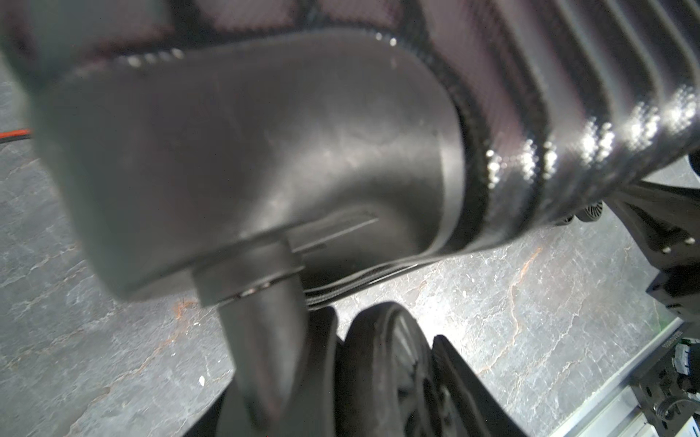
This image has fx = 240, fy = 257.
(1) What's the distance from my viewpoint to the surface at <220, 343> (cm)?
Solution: 21.0
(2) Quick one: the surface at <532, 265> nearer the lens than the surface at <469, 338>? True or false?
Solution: false
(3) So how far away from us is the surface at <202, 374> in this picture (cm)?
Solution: 20.3
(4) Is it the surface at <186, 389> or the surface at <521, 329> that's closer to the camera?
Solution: surface at <186, 389>
